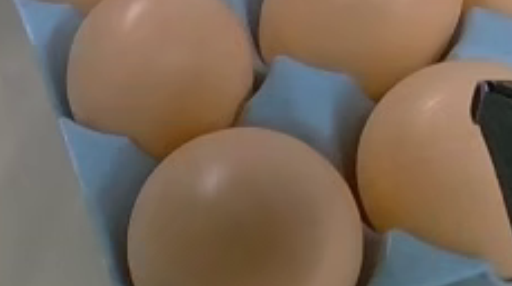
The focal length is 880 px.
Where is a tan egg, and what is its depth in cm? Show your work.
Position in the image: (247, 229)
Edge pixels: (142, 194), (356, 285)
Size in the image = √((356 - 142)² + (285 - 194)²) = 233 px
True size ≈ 3.9 cm
Distance = focal length · true size / size in the image = 880 · 3.9 / 233 = 14.7 cm
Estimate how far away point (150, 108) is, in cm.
17.3
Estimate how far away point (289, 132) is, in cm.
16.8
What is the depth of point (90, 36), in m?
0.188
